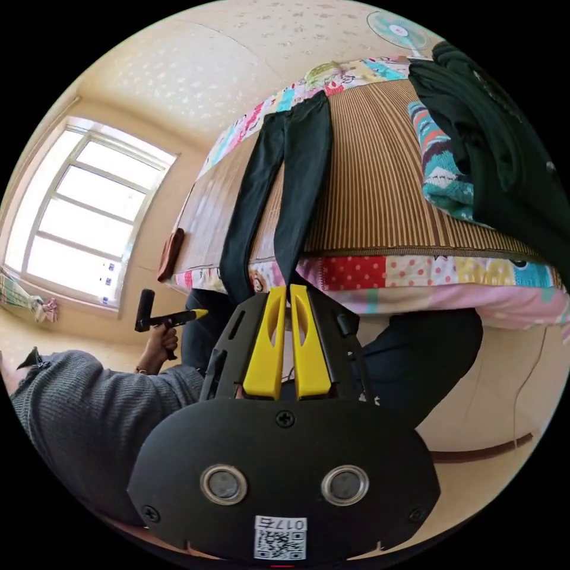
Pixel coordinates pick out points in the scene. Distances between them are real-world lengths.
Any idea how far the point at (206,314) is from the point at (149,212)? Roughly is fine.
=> My estimate is 137 cm.
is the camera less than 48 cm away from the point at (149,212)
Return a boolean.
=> false
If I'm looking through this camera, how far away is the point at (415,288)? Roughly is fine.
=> Close to 17 cm.
